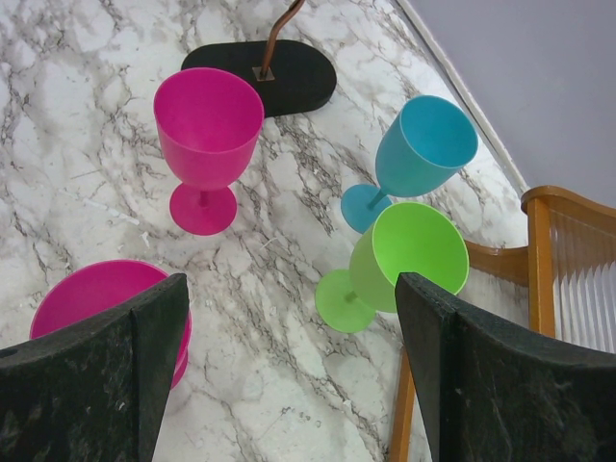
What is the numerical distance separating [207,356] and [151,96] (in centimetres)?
32.7

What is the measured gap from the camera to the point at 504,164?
2.020 feet

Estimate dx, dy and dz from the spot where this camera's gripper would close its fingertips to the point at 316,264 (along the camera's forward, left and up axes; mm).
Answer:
(297, -14, -19)

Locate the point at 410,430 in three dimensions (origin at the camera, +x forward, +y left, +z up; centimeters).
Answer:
(37.1, -9.9, -19.6)

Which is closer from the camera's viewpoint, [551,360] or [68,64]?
[551,360]

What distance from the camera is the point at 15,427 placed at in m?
0.061

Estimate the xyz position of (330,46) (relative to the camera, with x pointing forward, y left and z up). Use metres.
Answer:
(0.604, -0.033, 0.298)

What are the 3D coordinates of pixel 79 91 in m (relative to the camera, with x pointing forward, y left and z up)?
(0.452, 0.278, 0.170)

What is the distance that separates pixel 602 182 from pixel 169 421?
0.611 metres

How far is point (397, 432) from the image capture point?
37.6cm

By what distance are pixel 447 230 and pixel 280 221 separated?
206 millimetres

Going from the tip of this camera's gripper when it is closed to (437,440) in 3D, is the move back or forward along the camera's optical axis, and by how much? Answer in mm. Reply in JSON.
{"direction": "back", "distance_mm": 43}

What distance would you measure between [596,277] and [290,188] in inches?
14.75

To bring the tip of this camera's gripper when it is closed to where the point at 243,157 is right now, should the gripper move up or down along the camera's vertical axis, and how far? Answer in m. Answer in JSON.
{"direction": "up", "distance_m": 0.078}

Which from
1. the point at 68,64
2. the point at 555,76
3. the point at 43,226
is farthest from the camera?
the point at 555,76

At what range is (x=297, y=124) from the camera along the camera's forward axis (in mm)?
522

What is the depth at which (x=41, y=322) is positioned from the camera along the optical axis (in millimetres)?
207

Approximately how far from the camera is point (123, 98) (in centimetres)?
46.4

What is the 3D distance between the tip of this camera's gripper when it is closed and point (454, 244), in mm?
205

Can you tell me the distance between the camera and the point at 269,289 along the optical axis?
1.372 feet

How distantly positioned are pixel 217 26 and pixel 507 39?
1.453ft

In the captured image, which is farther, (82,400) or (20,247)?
(20,247)

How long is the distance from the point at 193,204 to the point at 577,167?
0.534 metres

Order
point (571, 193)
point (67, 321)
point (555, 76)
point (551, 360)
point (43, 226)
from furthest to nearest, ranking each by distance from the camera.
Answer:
1. point (555, 76)
2. point (43, 226)
3. point (571, 193)
4. point (67, 321)
5. point (551, 360)

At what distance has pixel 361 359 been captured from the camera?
16.33 inches

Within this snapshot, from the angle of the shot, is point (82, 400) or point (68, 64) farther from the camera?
point (68, 64)

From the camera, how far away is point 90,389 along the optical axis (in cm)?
8.0
